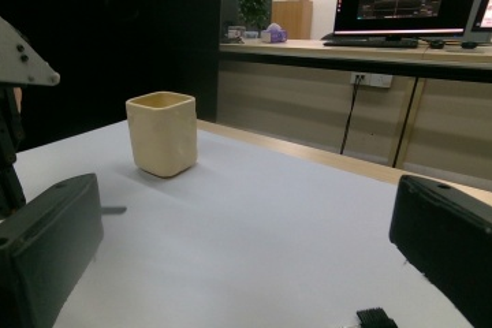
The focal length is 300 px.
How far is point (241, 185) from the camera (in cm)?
42.8
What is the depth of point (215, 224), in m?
0.35
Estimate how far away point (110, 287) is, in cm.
26.9
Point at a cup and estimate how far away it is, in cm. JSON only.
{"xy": [161, 112], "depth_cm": 39.8}
